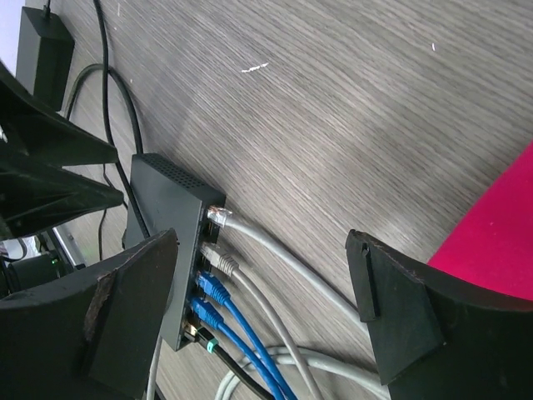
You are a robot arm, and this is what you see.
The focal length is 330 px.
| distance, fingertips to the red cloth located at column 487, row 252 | 9.8 centimetres. |
